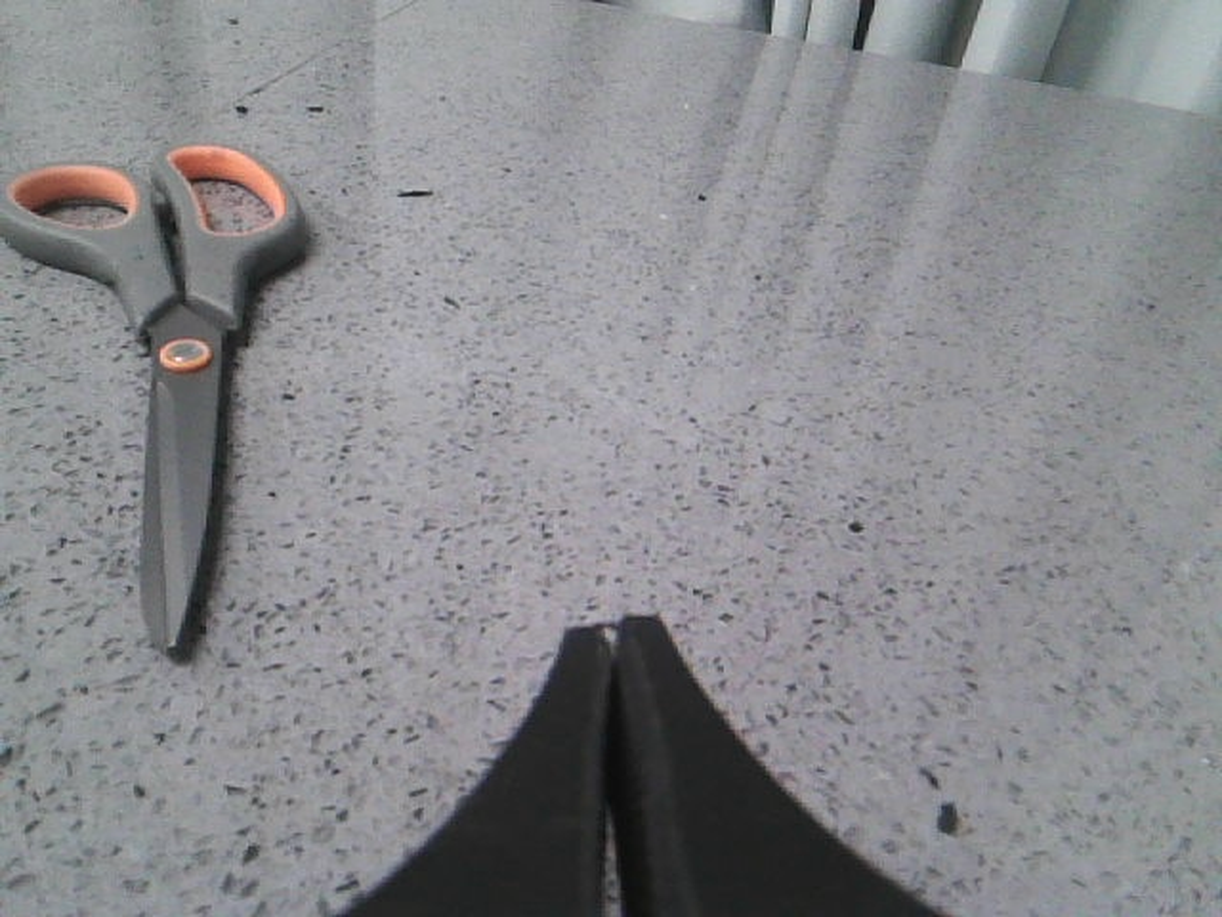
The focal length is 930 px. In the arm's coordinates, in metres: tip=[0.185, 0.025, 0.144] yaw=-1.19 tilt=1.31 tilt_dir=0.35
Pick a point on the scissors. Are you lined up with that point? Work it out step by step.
Scissors: pixel (184, 310)
Spot straight below the gripper: (597, 866)
Offset right in the picture ≈ -0.102 m
Offset up in the picture ≈ 0.132 m
Picture right, in the arm's axes = (cos(yaw), sin(yaw)) = (cos(-1.19), sin(-1.19)) = (0.372, -0.928)
Picture up, in the arm's axes = (-sin(yaw), cos(yaw)) = (0.928, 0.372)
Move = offset right · picture right + offset up · picture up = -0.102 · (0.372, -0.928) + 0.132 · (0.928, 0.372) = (0.085, 0.144) m
New position = tip + move = (0.185, 0.025) + (0.085, 0.144) = (0.270, 0.169) m
Length of the move = √(0.085² + 0.144²) = 0.167 m
Lined up (within 0.02 m)? 0.167 ≥ 0.02, so no
